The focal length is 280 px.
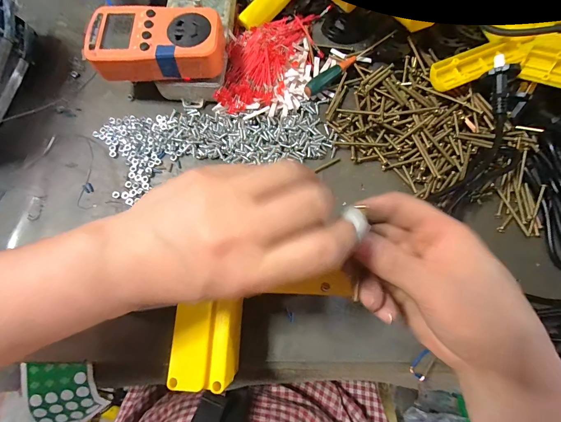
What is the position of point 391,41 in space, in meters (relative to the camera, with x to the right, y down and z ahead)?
(0.137, -0.209, 0.346)

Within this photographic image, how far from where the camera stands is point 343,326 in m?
0.265

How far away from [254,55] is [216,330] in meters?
0.279

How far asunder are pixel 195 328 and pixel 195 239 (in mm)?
120

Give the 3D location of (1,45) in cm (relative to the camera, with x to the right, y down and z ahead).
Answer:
(-28.8, -17.0, 29.1)

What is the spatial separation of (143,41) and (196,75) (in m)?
0.054

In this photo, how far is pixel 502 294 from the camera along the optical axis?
140 mm

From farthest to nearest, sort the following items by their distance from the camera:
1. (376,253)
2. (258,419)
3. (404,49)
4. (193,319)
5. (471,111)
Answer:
(404,49) → (471,111) → (258,419) → (193,319) → (376,253)

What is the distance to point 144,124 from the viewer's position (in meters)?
0.310

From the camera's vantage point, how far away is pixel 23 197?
284 millimetres

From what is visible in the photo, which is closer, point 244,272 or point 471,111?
point 244,272

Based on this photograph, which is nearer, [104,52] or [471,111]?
[104,52]

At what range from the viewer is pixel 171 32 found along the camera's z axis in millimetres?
271

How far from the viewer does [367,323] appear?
0.857 feet

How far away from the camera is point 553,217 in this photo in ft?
0.937

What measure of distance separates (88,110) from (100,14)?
0.322 ft

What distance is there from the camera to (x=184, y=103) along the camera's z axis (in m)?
0.319

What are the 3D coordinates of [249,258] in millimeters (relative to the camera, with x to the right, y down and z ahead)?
(-14, 20, 121)

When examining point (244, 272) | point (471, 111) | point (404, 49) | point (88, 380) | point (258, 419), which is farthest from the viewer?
point (404, 49)

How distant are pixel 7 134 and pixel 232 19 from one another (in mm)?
284

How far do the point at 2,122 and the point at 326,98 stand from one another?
36.7cm

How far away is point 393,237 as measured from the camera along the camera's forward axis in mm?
183

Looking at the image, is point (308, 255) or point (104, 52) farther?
point (104, 52)
